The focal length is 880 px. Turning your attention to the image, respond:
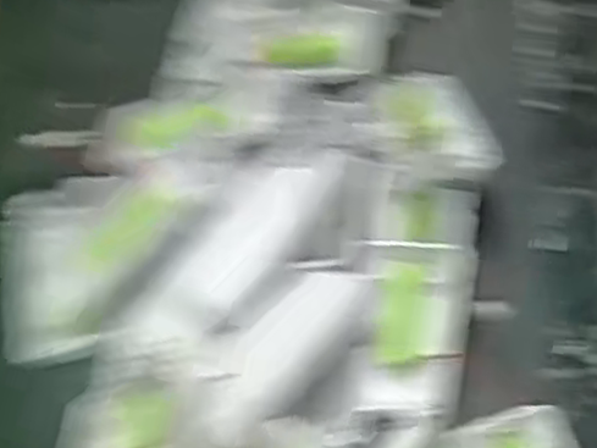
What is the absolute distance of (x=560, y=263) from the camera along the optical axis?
39.1cm

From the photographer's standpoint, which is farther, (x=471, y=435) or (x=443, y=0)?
(x=443, y=0)

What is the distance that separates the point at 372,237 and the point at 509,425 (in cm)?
10.2

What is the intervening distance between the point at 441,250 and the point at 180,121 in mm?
150

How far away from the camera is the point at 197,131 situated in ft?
1.426

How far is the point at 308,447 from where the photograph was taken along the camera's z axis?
320 millimetres

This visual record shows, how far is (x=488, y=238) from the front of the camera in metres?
0.399

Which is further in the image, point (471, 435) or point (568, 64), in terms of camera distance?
point (568, 64)

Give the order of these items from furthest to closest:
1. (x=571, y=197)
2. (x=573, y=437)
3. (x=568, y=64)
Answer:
1. (x=568, y=64)
2. (x=571, y=197)
3. (x=573, y=437)

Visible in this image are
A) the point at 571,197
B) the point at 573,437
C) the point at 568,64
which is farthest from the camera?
the point at 568,64

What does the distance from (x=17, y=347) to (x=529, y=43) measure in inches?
11.50

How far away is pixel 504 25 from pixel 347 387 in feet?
0.747

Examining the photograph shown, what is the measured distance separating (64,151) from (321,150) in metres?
0.115

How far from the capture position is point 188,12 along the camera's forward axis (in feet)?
1.654

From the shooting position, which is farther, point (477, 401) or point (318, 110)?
point (318, 110)

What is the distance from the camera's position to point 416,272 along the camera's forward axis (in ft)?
1.240

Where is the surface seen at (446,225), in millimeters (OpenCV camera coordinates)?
(68, 0, 402)

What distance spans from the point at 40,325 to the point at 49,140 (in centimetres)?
8.2

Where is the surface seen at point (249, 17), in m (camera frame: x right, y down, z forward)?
(-0.024, -0.109, 0.489)

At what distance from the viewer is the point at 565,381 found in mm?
360

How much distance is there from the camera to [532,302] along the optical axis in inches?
14.95

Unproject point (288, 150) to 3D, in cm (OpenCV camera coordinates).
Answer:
(-0.3, -3.3, 41.6)

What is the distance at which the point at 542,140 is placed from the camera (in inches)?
16.94
